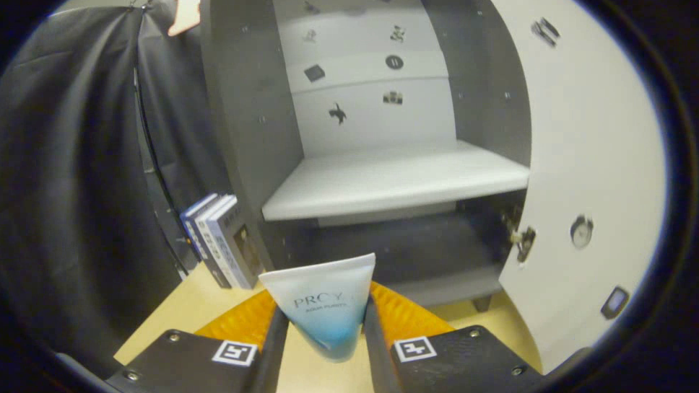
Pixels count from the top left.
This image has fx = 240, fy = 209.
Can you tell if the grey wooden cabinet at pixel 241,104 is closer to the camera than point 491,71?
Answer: yes
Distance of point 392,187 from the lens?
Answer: Looks like 0.255 m.
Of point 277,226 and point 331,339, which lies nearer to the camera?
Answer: That would be point 331,339.
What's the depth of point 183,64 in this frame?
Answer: Maybe 0.487 m.
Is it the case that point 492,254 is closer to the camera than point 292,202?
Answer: no
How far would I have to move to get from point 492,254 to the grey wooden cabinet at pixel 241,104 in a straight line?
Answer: Just about 0.453 m.
